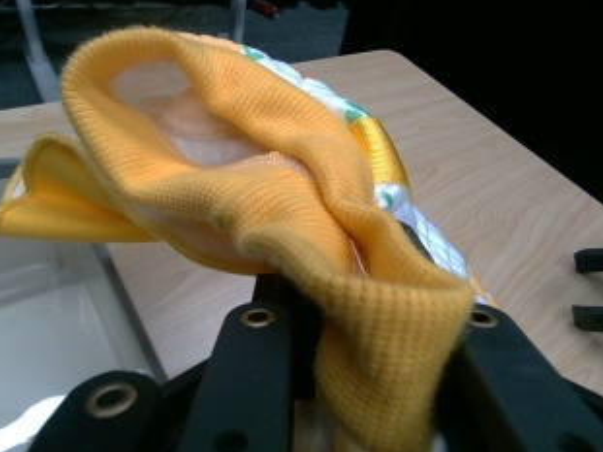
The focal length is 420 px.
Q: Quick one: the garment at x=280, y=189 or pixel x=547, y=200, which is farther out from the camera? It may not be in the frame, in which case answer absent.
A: pixel x=547, y=200
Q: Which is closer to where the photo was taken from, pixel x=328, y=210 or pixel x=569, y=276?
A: pixel x=328, y=210
